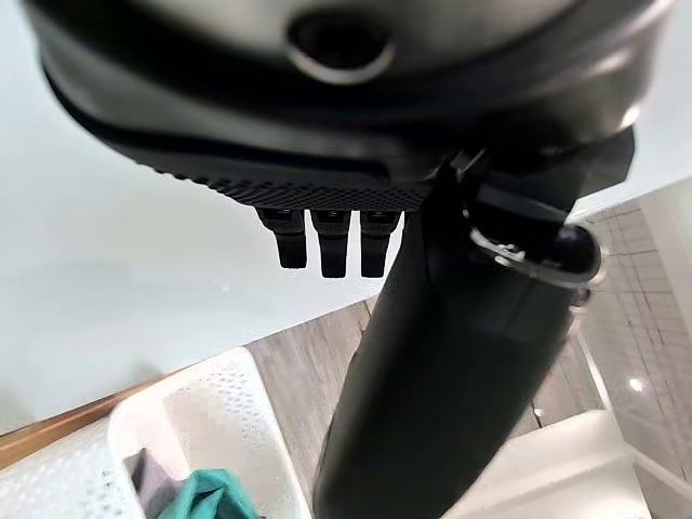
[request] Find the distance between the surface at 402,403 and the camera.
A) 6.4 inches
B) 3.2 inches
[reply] B
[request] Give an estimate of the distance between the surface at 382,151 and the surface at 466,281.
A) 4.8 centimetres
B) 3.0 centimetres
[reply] B
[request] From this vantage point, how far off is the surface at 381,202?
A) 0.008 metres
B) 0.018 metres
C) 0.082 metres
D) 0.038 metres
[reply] C
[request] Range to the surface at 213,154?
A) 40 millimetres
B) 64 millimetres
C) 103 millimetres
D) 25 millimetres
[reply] B
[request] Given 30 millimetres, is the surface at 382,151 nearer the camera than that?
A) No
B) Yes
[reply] A
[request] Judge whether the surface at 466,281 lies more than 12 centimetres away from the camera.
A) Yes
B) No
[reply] B
